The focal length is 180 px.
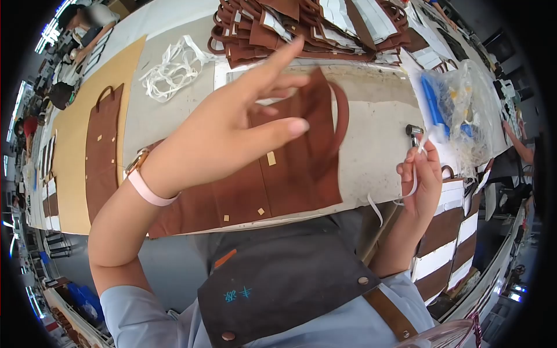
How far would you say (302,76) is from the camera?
15.5 cm

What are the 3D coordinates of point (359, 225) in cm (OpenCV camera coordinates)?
(24.0, 13.2, 45.0)

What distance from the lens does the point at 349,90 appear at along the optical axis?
0.38 m

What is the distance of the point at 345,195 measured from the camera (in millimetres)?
360

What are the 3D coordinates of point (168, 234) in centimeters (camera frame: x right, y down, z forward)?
(-24.7, 13.2, 35.4)

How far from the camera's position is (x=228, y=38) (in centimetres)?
34.2

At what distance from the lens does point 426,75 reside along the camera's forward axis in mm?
344

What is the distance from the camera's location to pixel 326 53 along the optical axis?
0.36 m

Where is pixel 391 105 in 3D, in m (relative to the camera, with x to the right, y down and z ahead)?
(0.320, -0.197, 0.379)

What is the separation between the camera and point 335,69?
384 mm

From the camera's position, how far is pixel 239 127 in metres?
0.12

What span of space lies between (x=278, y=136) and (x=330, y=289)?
0.653ft

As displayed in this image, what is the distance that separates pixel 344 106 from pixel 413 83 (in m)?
0.48

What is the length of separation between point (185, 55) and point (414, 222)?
663mm

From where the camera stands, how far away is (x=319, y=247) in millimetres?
253
